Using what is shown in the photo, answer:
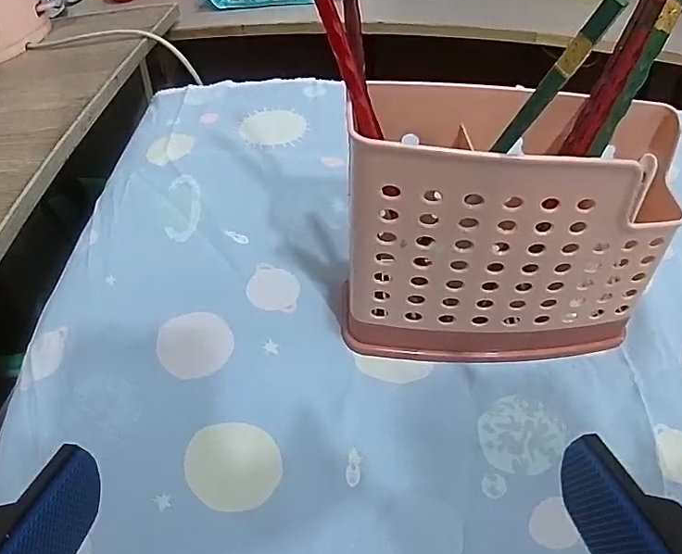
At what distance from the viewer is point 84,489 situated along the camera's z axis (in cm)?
10.0

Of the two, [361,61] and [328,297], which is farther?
[328,297]

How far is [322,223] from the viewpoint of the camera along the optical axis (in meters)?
0.41

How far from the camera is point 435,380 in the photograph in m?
0.33

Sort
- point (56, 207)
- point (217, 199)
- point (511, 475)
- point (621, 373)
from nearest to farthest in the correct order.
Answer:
point (511, 475) → point (621, 373) → point (217, 199) → point (56, 207)

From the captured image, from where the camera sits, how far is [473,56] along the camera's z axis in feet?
2.24

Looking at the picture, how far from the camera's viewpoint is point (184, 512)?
0.27 metres

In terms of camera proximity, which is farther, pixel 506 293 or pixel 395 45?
pixel 395 45

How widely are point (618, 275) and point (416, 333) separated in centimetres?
12.2

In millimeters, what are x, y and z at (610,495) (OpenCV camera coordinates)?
(47, 38, 86)

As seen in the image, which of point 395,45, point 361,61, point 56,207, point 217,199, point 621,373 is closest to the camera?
point 361,61

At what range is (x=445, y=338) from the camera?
328 millimetres

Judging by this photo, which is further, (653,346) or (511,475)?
(653,346)

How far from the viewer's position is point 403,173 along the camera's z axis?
24.7cm

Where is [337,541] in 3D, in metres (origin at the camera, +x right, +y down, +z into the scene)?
(-0.001, 0.133, 0.265)

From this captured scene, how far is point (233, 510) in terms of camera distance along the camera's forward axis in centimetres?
27.5

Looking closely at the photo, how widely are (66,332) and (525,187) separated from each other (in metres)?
0.30

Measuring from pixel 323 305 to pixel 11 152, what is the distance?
314 millimetres

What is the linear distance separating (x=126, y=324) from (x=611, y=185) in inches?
11.70

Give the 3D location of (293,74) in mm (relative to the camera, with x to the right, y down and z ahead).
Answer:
(-63, -273, 733)

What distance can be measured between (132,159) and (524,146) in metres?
0.34

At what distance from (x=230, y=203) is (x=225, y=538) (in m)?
0.25

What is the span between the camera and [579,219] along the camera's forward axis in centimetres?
25.9
